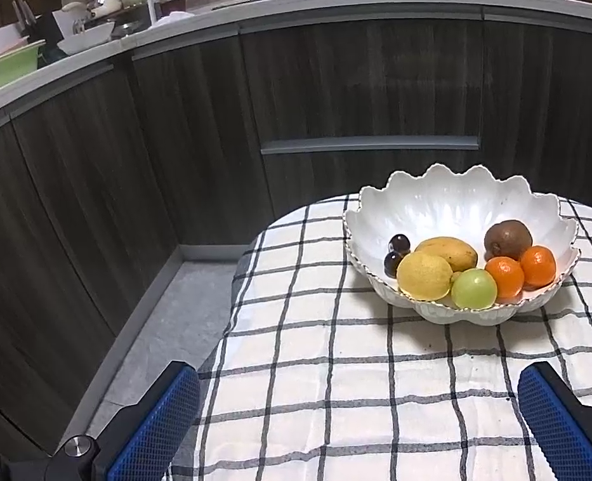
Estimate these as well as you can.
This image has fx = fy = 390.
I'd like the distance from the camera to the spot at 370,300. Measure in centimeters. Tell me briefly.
The spot at 370,300 has a depth from the camera of 44.0 cm.

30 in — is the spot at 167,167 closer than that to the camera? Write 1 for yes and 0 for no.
0

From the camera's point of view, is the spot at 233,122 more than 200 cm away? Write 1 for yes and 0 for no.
0

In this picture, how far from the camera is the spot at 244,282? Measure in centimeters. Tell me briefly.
The range from the camera to the spot at 244,282 is 50.3 cm.

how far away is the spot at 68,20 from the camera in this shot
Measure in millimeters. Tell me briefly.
The camera sees the spot at 68,20 at a depth of 1188 mm.

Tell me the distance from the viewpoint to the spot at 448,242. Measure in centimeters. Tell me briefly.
From the lens, the spot at 448,242 is about 43.1 cm away.

